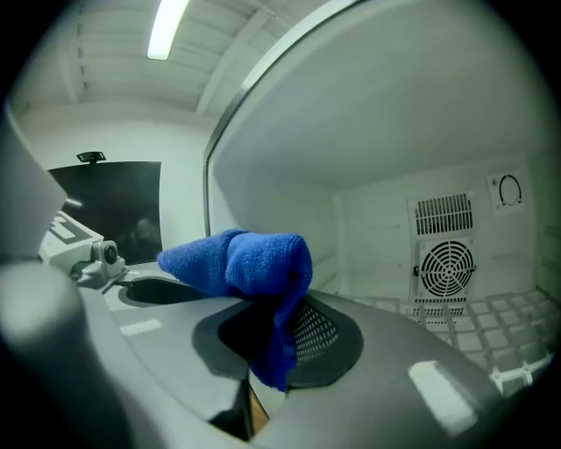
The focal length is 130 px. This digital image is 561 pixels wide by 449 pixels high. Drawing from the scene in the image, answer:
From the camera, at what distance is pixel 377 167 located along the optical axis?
0.410ft

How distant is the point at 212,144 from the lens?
90 mm

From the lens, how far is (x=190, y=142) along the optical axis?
1264 mm

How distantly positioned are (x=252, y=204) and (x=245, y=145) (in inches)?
2.20

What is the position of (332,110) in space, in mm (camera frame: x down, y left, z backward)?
(-56, -25, -53)

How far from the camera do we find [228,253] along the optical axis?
8.4cm

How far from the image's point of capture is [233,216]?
0.109 meters

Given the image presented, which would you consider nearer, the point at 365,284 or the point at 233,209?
the point at 233,209

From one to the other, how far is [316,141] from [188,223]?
4.895 feet

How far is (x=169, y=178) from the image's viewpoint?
3.579 ft

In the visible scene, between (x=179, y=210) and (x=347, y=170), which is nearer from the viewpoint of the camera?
(x=347, y=170)

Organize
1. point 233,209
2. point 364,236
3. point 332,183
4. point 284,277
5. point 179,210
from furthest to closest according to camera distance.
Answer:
point 179,210, point 364,236, point 332,183, point 233,209, point 284,277

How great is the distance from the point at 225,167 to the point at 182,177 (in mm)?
1565

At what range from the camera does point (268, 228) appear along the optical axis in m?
0.131

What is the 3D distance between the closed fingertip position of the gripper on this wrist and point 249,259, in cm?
4.5

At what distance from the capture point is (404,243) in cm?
15.6

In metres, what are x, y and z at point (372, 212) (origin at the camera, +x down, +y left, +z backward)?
(-0.014, -0.143, -0.190)

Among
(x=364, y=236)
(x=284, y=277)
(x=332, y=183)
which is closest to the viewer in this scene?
(x=284, y=277)

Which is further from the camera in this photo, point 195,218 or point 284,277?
point 195,218

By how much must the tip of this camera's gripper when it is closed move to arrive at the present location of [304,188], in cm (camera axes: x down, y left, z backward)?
(-9.5, -3.5, -6.0)

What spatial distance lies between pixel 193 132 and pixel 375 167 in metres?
1.986

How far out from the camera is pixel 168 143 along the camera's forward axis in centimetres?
108.3

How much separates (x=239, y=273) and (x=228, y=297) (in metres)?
0.024

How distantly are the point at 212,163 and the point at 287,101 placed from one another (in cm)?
7.7

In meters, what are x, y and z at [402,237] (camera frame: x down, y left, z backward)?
(0.023, -0.178, -0.158)

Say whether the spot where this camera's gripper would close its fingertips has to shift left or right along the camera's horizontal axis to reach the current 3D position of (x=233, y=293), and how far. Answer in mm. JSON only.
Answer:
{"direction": "left", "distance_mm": 28}

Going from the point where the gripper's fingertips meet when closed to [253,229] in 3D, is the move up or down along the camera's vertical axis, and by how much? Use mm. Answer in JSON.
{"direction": "up", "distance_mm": 46}
